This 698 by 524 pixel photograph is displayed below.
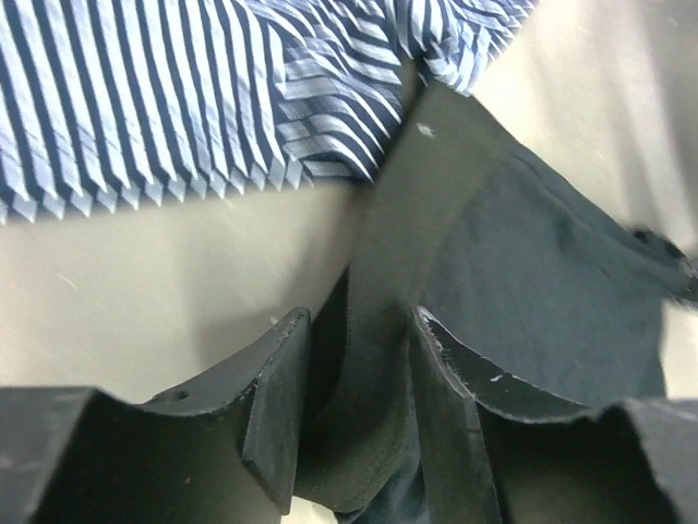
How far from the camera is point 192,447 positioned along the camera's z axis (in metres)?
0.050

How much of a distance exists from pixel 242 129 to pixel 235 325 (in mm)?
65

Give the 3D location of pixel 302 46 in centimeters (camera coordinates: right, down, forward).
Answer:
(-1.8, -7.6, 14.9)

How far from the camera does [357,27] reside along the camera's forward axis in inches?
6.07

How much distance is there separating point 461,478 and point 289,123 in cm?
11.8

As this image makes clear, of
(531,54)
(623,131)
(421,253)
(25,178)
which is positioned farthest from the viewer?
(623,131)

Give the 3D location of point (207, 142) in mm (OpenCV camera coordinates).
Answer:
(-47, -38, 135)

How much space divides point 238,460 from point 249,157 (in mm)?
101

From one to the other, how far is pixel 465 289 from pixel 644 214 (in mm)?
153

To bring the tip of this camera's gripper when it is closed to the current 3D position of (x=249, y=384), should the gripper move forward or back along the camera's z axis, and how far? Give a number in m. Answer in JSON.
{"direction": "back", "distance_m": 0.068}

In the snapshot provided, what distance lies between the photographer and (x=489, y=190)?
0.599ft

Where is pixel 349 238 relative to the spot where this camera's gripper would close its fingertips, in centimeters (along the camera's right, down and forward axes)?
(-0.3, -2.8, 1.4)

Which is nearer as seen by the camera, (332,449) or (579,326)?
(332,449)

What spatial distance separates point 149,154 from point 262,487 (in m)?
0.099

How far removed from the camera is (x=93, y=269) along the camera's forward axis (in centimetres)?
12.5

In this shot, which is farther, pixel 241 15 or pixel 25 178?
pixel 241 15

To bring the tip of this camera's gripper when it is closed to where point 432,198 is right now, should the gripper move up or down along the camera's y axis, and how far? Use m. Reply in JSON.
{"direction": "up", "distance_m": 0.044}

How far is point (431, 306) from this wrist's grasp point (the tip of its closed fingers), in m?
0.035

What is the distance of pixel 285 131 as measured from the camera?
5.65 inches

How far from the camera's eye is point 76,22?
12.0 centimetres

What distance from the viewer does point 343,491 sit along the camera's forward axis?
139mm

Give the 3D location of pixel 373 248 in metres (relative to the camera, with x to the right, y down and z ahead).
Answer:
(0.007, -0.005, 0.154)

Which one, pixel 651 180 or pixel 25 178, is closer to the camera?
pixel 25 178

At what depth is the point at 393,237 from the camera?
0.513 ft

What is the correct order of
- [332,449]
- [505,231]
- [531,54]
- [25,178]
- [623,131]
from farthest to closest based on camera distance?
[623,131]
[531,54]
[505,231]
[332,449]
[25,178]

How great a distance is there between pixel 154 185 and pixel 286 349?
0.221ft

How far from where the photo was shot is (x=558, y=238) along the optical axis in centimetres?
19.9
